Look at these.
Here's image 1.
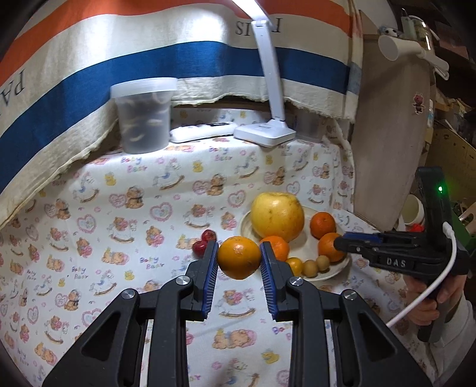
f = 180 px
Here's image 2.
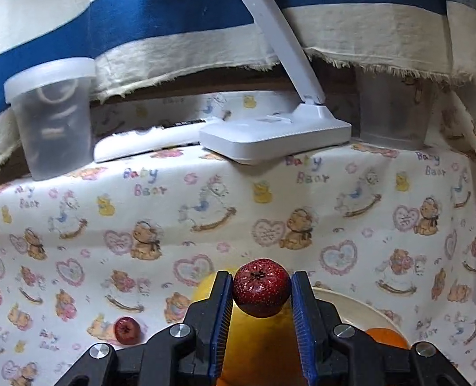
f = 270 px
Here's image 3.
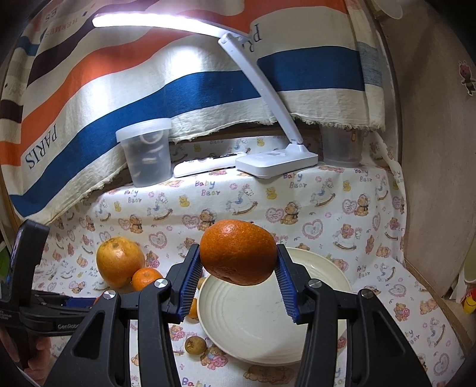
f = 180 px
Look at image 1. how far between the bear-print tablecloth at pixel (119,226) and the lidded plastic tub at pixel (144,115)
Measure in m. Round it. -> approx 0.17 m
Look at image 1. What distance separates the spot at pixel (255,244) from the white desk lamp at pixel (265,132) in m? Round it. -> Estimated: 0.24 m.
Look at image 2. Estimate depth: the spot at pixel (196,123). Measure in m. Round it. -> I'd estimate 0.27 m.
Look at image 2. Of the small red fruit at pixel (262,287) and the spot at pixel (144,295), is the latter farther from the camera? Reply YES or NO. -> YES
